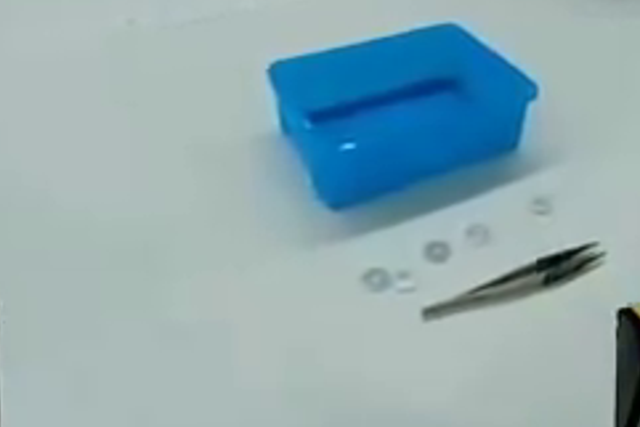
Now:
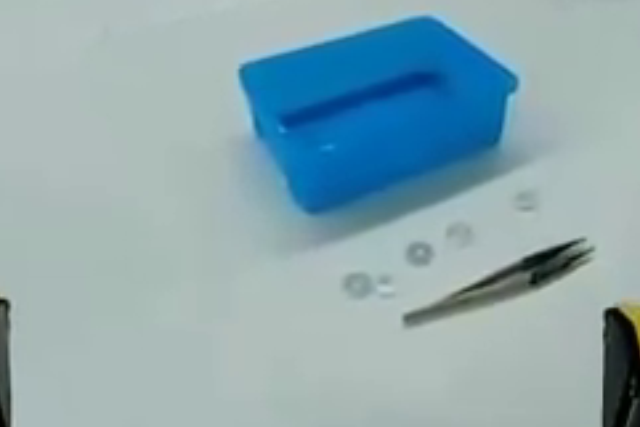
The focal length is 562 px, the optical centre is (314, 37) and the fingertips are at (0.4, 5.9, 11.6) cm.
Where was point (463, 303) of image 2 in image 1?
[479, 300]
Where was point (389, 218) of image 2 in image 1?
[408, 217]
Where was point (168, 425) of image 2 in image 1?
[182, 411]
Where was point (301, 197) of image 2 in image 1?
[324, 194]
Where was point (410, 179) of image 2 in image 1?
[430, 179]
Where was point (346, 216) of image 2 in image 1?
[367, 213]
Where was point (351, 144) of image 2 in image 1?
[373, 144]
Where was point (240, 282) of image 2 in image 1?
[257, 274]
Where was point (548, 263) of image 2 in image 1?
[561, 266]
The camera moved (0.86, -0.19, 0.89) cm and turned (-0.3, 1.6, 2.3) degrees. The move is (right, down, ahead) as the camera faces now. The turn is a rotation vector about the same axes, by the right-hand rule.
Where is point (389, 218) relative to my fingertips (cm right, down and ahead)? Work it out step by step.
Match in image 1: (408, 217)
Lens distortion: too large to triangulate
Depth: about 33.4 cm
Right of the camera: about 4.6 cm
Down from the camera: about 11.2 cm
From the fingertips = (right, down, depth) - fingertips = (4.6, 11.2, 33.4) - (0.4, 5.9, 11.6) = (4.2, 5.3, 21.8) cm
Between the fingers? no
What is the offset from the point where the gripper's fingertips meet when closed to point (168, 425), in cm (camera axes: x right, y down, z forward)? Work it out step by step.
Match in image 1: (182, 411)
Lens distortion: too large to triangulate
Depth: about 21.7 cm
Right of the camera: about -7.1 cm
Down from the camera: about 18.7 cm
From the fingertips = (right, down, depth) - fingertips = (-7.1, 18.7, 21.7) - (0.4, 5.9, 11.6) = (-7.5, 12.8, 10.1) cm
Between the fingers? no
